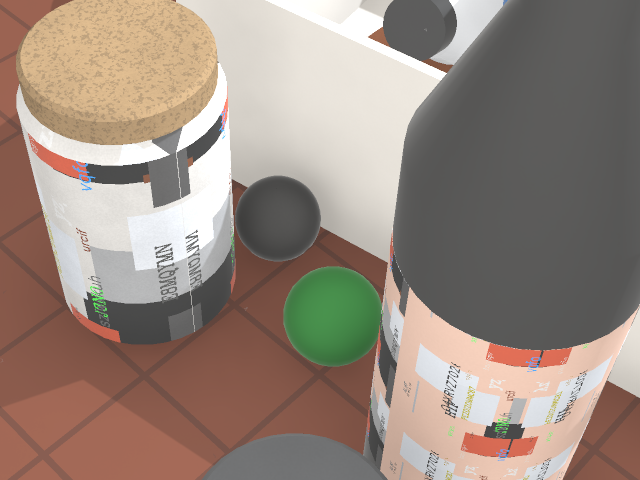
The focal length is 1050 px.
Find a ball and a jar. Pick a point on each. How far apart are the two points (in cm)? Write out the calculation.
Ball: pixel (278, 218), depth ≈ 46.6 cm
Jar: pixel (131, 164), depth ≈ 37.1 cm
Offset across the image ≈ 5.1 cm
Depth offset = 46.6 - 37.1 = 9.5 cm
Total distance = √(offset across the image² + depth offset²) = √(5.1² + 9.5²) = 10.8 cm
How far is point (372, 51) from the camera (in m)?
0.41
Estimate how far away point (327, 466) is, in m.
0.32
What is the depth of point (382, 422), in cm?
36.1
